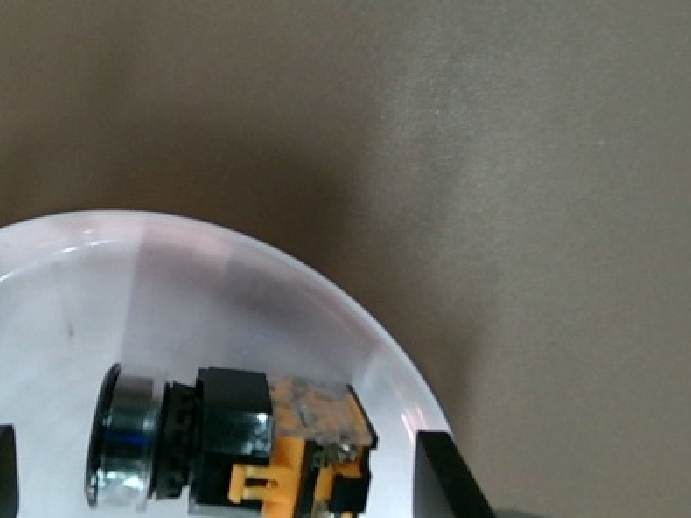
Own-frame vertical TCP shift toward the plate at (7,329) ... Up
L/R offset from the fingertips to the plate at (7,329) ... Left: 0.06 m
